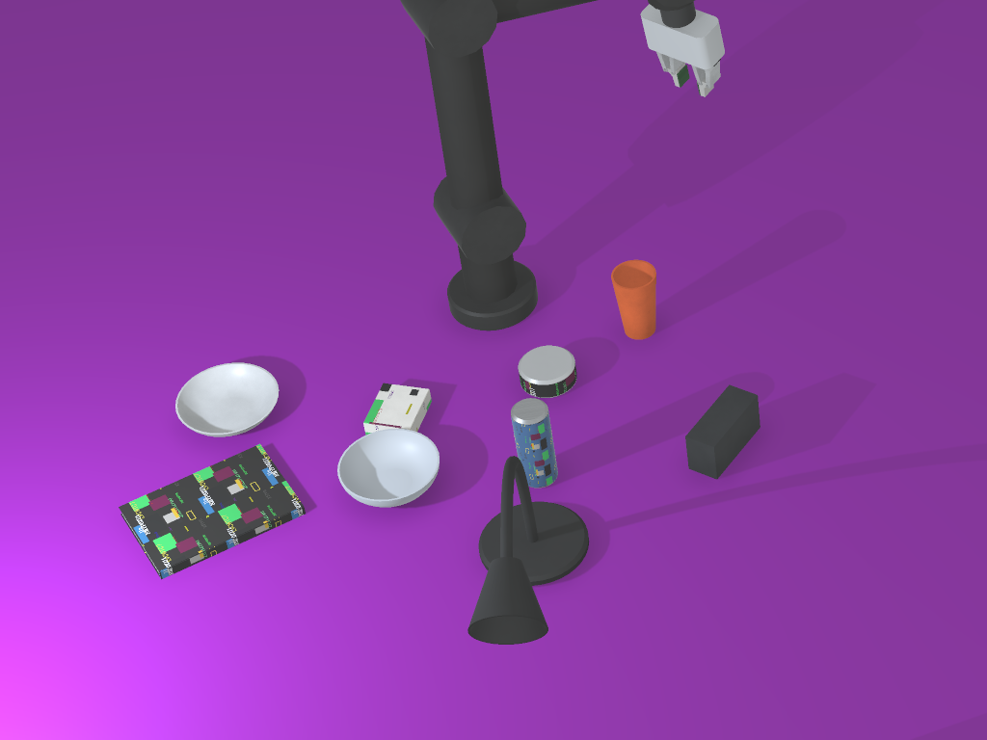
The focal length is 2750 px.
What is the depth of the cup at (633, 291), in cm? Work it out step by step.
True size ≈ 11.8 cm
Edge pixels: (633, 260), (633, 338)
Size in the image = 338 - 260 = 78 px
Distance = focal length * true size / size in the image = 2750 * 11.8 / 78 = 416.0 cm
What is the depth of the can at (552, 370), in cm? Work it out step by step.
True size ≈ 8.4 cm
Edge pixels: (520, 375), (576, 367)
Size in the image = sqrt((576 - 520)^2 + (375 - 367)^2) = 57 px
Distance = focal length * true size / size in the image = 2750 * 8.4 / 57 = 405.3 cm
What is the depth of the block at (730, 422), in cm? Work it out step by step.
True size ≈ 14.0 cm
Edge pixels: (691, 470), (754, 394)
Size in the image = sqrt((754 - 691)^2 + (470 - 394)^2) = 99 px
Distance = focal length * true size / size in the image = 2750 * 14.0 / 99 = 388.9 cm
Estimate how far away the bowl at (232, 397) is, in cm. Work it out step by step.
True size ≈ 15.3 cm
Edge pixels: (178, 416), (276, 383)
Size in the image = sqrt((276 - 178)^2 + (416 - 383)^2) = 103 px
Distance = focal length * true size / size in the image = 2750 * 15.3 / 103 = 408.5 cm
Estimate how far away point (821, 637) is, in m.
3.644
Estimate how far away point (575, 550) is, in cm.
379.3
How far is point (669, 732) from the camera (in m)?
3.557
